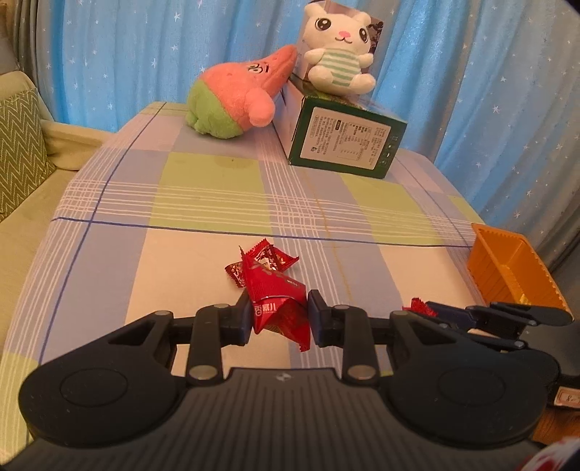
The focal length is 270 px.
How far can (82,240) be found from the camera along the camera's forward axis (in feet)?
0.807

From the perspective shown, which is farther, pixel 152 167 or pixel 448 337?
pixel 152 167

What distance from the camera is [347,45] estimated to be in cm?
37.1

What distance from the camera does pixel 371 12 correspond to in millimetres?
494

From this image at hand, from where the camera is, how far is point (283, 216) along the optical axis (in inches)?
14.09

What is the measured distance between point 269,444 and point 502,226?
1326mm

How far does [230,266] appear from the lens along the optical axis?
275mm

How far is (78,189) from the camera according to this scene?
0.965 ft

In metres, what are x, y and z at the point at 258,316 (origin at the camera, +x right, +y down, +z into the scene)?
(-0.012, 0.043, 0.128)

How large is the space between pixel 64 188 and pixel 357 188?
97.8cm

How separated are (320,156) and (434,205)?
26.5 centimetres

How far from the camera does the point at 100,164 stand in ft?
1.123

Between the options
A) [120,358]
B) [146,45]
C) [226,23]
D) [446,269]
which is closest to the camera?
[120,358]

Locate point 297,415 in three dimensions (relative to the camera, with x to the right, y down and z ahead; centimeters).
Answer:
(0.3, 3.8, 4.6)

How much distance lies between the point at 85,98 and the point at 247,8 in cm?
75.3

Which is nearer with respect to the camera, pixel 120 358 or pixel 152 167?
pixel 120 358

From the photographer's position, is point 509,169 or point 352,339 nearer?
point 352,339

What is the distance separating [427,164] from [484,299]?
48.8cm

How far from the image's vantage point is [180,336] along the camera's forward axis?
0.089 m

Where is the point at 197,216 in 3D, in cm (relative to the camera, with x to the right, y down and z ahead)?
(-10.4, -1.6, 31.9)

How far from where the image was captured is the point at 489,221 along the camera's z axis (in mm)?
933

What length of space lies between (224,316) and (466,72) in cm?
92.4

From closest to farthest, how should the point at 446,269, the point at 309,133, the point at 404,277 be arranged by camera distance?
the point at 404,277 < the point at 446,269 < the point at 309,133
